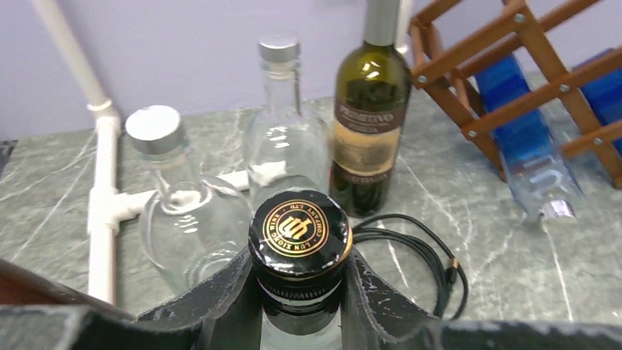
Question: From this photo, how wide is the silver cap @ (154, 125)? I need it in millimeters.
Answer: 30 mm wide.

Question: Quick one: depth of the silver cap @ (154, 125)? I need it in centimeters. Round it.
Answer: Looks like 22 cm.

